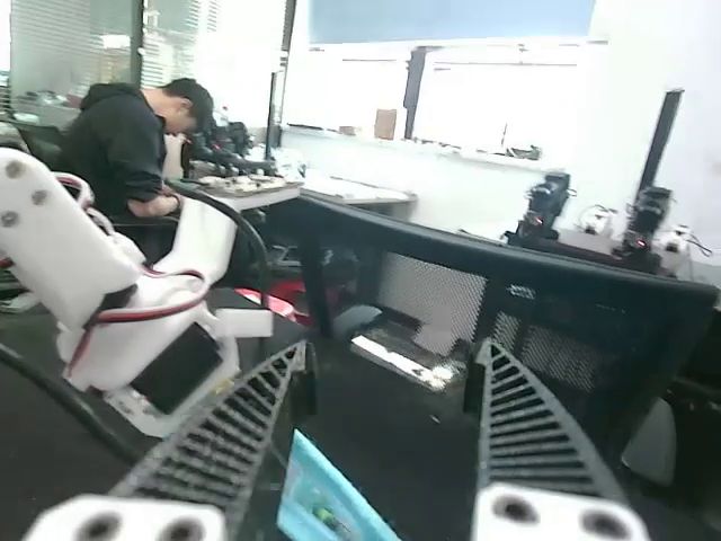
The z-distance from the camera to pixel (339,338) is 0.678 m.
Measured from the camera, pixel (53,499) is 0.372 m away.
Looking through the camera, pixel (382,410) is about 0.532 m away.
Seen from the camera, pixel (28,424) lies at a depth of 0.448 m.
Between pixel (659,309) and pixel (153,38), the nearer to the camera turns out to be pixel (659,309).
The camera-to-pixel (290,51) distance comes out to 2.895 m.
